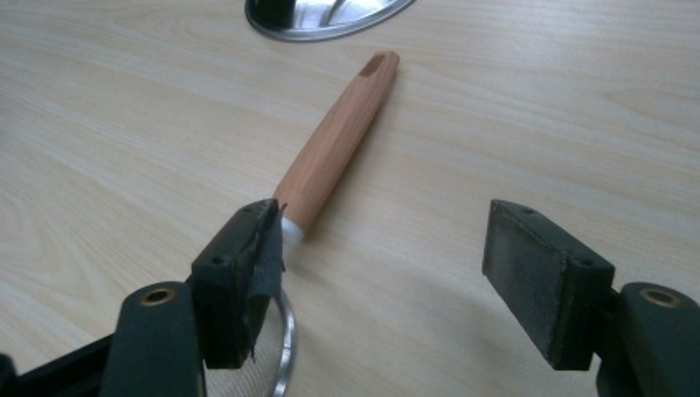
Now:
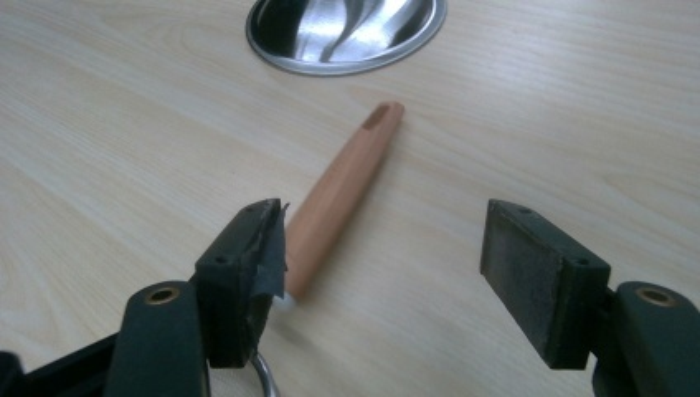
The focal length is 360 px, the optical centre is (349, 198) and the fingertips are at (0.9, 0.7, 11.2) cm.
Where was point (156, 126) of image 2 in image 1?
[167, 105]
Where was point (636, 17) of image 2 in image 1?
out of view
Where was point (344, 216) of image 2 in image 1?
[344, 160]
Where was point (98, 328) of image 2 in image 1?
[123, 280]
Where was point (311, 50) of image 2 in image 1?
[308, 18]
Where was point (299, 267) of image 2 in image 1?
[303, 209]
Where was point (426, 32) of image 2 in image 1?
out of view
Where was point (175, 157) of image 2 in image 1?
[186, 129]
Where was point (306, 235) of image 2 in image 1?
[307, 180]
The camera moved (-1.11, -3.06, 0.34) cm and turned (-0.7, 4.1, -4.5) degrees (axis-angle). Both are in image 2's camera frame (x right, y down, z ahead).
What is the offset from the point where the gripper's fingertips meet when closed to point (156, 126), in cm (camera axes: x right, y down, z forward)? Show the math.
Match in image 1: (167, 105)
Lens distortion: small
With the camera's turn undone = (167, 105) rotated by (0.7, -4.1, 4.5) degrees = (141, 81)
Shift in y = 81 − 126 = -45 px
Pixels from centre = 81 − 198 = -117 px
Depth = (focal length × move down − pixels from centre × move ahead) / shift = (360 × (-3.06) − (-117) × 0.34) / (-45) = (-1101.6 − (-39.78)) / (-45) = -1061.82 / (-45) = 23.6 cm
Right of the camera = (x − centre x) × depth / focal length = (156 − 349) × 23.6 / 360 = -12.7 cm
Down from the camera = (y − centre y) × depth / focal length = (126 − 198) × 23.6 / 360 = -4.7 cm
Offset = (right, down, depth) − fingertips = (-12.7, -4.7, 23.6) − (0.9, 0.7, 11.2) = (-13.6, -5.4, 12.4) cm
If I closed now, would that point be between the fingertips? no
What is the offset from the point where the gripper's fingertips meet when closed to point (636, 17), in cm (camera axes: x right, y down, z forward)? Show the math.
Match in image 1: out of view, so can't triangulate
Depth by eye ≈ 21.7 cm
Right of the camera ≈ 17.5 cm
Down from the camera ≈ -11.0 cm
Offset = (right, down, depth) − fingertips = (17.5, -11.0, 21.7) − (0.9, 0.7, 11.2) = (16.6, -11.7, 10.5) cm
If I closed now, would that point be between the fingertips? no
